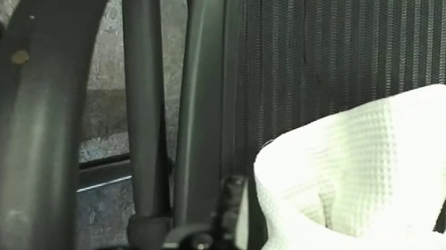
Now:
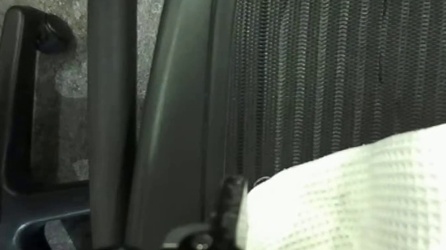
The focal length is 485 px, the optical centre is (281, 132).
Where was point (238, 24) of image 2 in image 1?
[241, 26]
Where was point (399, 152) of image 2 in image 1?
[370, 114]
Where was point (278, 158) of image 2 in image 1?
[275, 125]
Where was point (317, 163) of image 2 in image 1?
[307, 127]
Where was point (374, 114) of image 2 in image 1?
[343, 90]
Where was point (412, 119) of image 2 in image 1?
[369, 92]
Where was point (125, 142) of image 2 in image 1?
[158, 120]
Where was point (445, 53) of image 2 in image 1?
[389, 44]
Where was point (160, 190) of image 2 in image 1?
[196, 154]
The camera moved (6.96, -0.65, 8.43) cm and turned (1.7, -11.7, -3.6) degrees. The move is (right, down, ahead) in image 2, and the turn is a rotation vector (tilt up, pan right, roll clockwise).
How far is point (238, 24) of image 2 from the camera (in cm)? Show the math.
In image 1: (241, 26)
Lens distortion: small
Corrected for the turn = (241, 26) rotated by (-1.7, 11.7, 3.6) degrees = (347, 41)
Shift in x = 347 - 238 = 109 px
Pixels from centre = 347 - 281 = 66 px
Depth = (focal length * move right - pixels from centre * move ahead) / shift = (485 * 6.96 - 66 * 8.43) / 109 = (3375.6 - 556.38) / 109 = 2819.22 / 109 = 25.9 cm
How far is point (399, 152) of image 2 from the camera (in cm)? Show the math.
In image 1: (370, 114)
Lens distortion: small
Corrected for the turn = (370, 114) rotated by (-1.7, 11.7, 3.6) degrees = (478, 137)
Shift in x = 478 - 399 = 79 px
Pixels from centre = 478 - 281 = 197 px
Depth = (focal length * move right - pixels from centre * move ahead) / shift = (485 * 6.96 - 197 * 8.43) / 79 = (3375.6 - 1660.71) / 79 = 1714.89 / 79 = 21.7 cm
